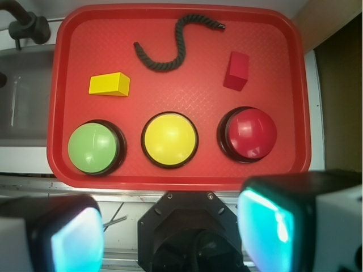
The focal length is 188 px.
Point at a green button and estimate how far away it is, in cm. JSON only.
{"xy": [93, 149], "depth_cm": 25.6}
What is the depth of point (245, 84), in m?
0.290
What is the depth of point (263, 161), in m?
0.296
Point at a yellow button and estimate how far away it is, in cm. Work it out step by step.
Position in the image: (169, 139)
Edges: (150, 120), (189, 159)
Span in the image = √((189 − 150)² + (159 − 120)²) = 55 px
Real span ≈ 7.9 cm
Distance = focal length × real span ÷ span in the image = 188 × 7.9 ÷ 55 = 27.0 cm
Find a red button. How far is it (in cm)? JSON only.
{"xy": [251, 133], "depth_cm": 26.7}
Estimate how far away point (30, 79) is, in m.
0.312
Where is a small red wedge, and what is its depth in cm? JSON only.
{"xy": [236, 70], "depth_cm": 28.7}
